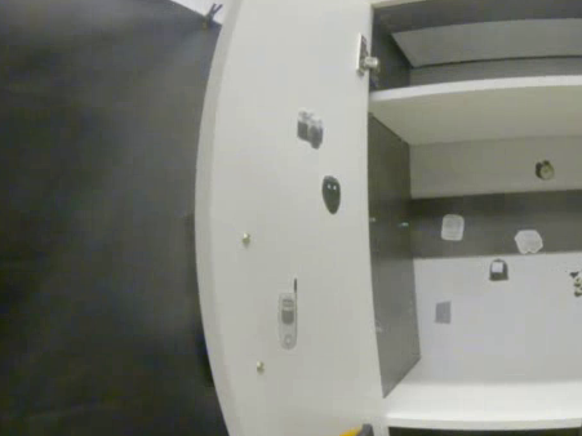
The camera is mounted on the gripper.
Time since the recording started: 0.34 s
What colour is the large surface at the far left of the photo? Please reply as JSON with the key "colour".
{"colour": "black"}

camera to the surface at x=165, y=93 distance pls
Answer in meters. Number only.
1.065

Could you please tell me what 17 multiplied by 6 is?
It is 102.

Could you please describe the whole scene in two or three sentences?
The view shows a piece of furniture with an open panel on the left and shelves on the right. Several small pictures or stickers are on the panel and on the back of the shelving, including one that looks like an old mobile phone. A large dark surface fills the far left of the view.

What's the distance to the surface at x=172, y=241 from the camera position in meters? Number only.
1.061

In this picture, how far from the camera is the cabinet near x=547, y=164 in meters? Number only.
0.580

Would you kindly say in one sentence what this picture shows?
It shows an open cupboard with shelves, with small sticker-like pictures on its door and back.

how far away is the surface at x=559, y=67 from the camera in this shot
Answer in meters. Number only.
0.572

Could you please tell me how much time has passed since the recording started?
0.34 seconds have passed since the recording started.

